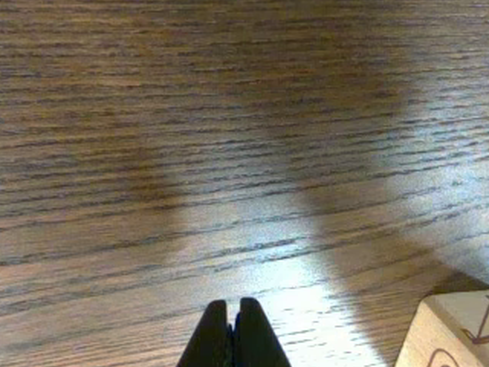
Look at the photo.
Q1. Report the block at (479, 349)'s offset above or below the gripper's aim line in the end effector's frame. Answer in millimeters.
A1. down: 24 millimeters

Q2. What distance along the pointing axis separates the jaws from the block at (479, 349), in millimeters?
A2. roughly 16 millimeters

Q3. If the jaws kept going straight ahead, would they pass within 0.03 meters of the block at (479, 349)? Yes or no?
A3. no

